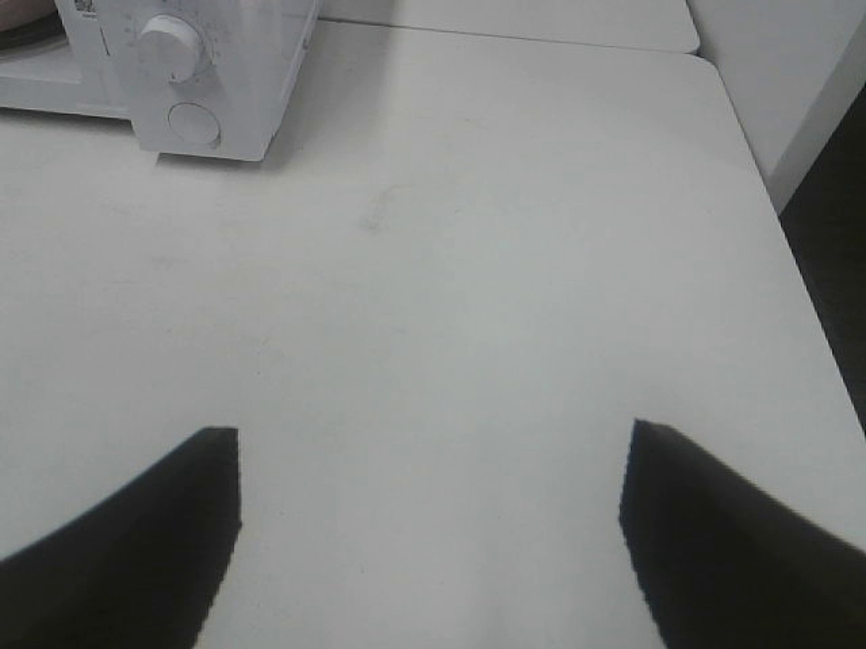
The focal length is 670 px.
How far must the jaws travel forward to reach the level of the round button located at (194, 125) in centimeters? 40.4
Depth of the knob located at (169, 49) from the viewer in centimeters? 42.8
Say the move that gets the fingers lined up with the round button located at (194, 125). Answer in centimeters. Use signs: + is right and up. (-16.4, +1.4)
